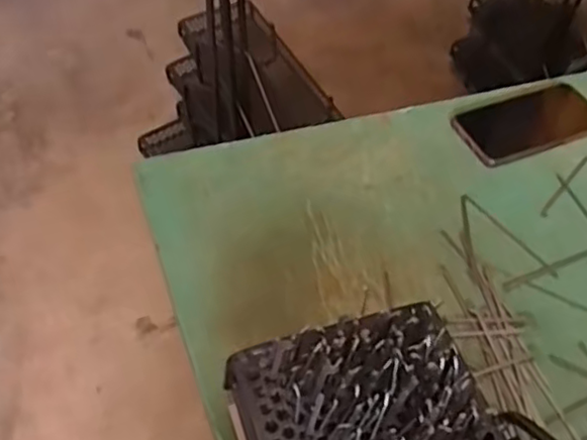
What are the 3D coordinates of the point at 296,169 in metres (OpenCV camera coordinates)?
(0.003, -0.049, 0.658)

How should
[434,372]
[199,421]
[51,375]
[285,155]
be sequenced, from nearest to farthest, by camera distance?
1. [434,372]
2. [285,155]
3. [199,421]
4. [51,375]

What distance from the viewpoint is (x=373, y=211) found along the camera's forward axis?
0.648 metres

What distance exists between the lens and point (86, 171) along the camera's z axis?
5.031 ft

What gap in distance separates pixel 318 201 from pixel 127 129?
41.64 inches

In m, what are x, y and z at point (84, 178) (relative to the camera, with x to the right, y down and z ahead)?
(-0.460, -0.092, 1.524)

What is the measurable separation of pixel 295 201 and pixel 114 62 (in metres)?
1.226

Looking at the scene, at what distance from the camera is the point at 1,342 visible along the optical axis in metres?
1.202

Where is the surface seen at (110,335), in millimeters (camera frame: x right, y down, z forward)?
(-331, 210, 1254)

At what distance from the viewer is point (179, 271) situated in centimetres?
57.7

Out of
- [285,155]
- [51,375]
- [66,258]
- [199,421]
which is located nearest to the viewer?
[285,155]

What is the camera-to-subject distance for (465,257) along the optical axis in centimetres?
61.9

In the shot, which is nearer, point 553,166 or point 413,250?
point 413,250

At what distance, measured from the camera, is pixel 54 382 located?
116.4 cm

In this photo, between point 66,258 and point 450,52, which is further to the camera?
point 450,52

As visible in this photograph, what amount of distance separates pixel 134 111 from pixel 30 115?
235mm

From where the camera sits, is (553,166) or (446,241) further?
(553,166)

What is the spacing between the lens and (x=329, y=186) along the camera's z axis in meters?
0.653

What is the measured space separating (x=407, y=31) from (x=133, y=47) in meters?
0.757

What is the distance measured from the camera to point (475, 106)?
2.452ft

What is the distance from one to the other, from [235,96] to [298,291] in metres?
0.559

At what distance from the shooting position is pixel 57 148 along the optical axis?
5.193ft

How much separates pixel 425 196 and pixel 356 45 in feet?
4.559
